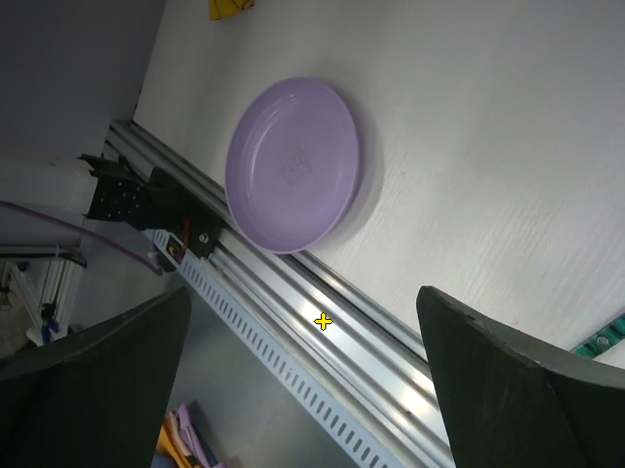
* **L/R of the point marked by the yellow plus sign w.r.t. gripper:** right
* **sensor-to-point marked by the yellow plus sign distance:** 425 millimetres
